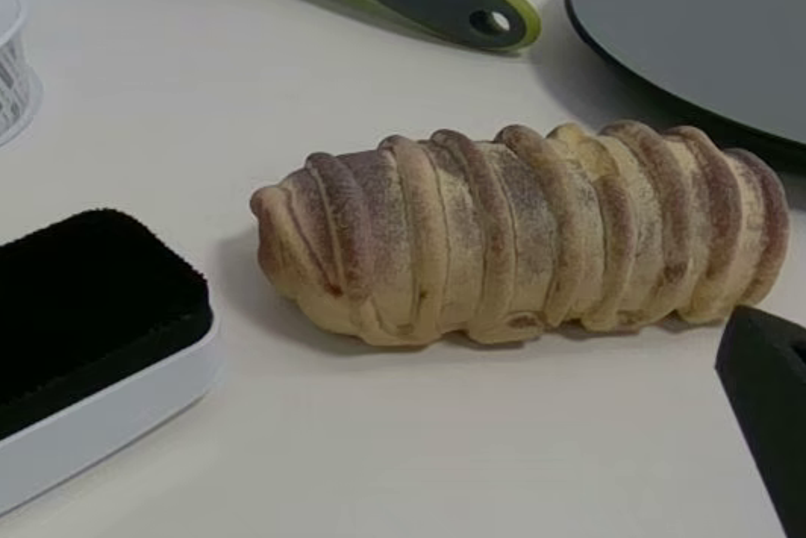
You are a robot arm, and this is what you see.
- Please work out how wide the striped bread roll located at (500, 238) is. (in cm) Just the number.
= 5.9
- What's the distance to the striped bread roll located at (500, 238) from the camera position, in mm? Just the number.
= 248
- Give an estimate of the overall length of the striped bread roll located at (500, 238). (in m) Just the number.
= 0.142
